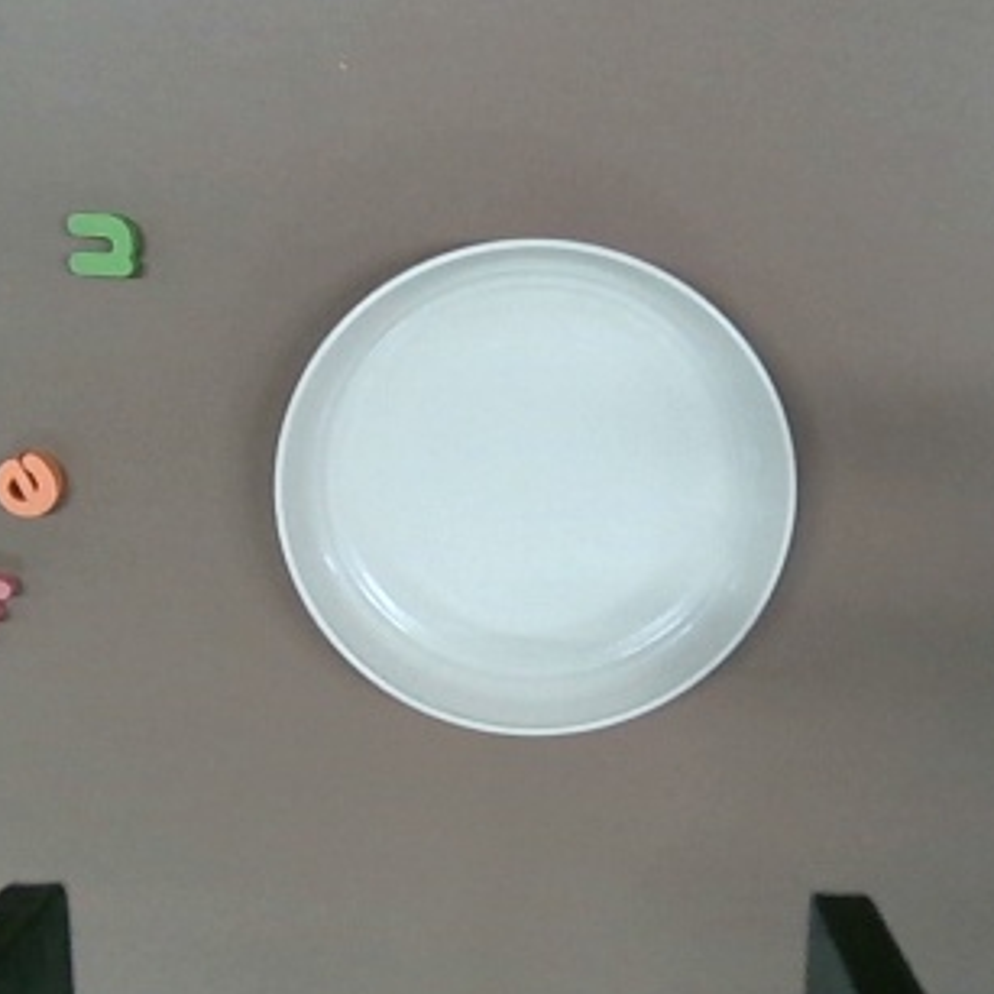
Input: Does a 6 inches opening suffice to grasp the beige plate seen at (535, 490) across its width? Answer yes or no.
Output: No.
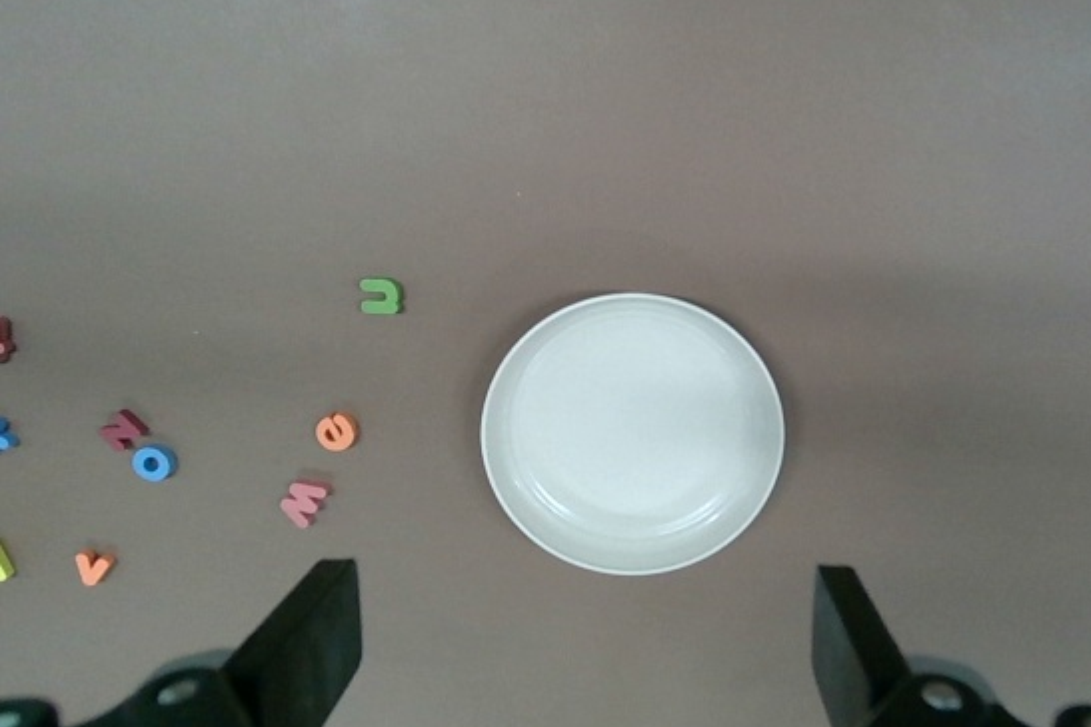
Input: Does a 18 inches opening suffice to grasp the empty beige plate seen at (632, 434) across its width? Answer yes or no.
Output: Yes.
